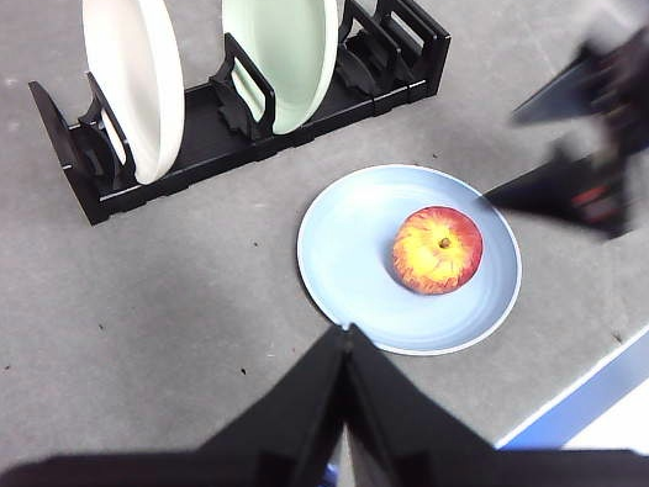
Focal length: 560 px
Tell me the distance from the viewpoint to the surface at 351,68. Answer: around 61.9 centimeters
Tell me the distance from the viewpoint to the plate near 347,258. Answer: around 50.6 centimeters
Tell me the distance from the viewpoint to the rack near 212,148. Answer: around 56.5 centimeters
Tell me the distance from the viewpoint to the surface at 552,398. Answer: around 44.6 centimeters
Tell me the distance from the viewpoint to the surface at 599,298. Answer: around 49.8 centimeters
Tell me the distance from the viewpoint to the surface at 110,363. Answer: around 45.1 centimeters
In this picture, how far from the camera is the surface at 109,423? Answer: around 42.7 centimeters
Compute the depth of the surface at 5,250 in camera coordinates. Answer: around 50.2 centimeters
